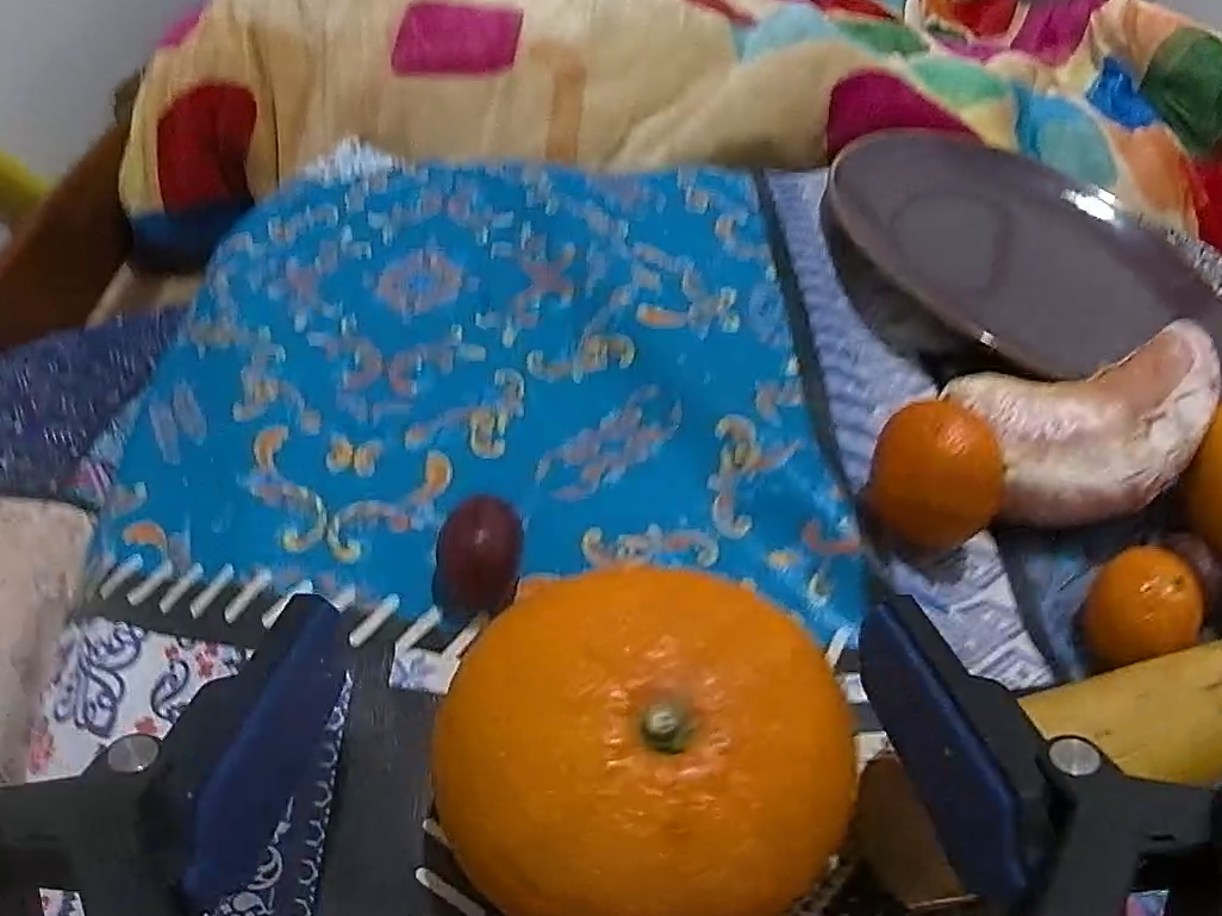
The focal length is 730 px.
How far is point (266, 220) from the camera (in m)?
0.265
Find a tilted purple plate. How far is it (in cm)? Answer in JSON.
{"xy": [995, 248], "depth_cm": 27.6}
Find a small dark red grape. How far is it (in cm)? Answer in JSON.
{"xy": [479, 548], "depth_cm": 15.0}
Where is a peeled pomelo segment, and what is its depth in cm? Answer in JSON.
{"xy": [1090, 427], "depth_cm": 17.1}
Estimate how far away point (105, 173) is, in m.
0.472
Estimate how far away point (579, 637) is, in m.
0.099
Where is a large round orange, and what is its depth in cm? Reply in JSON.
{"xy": [643, 760], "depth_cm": 8.5}
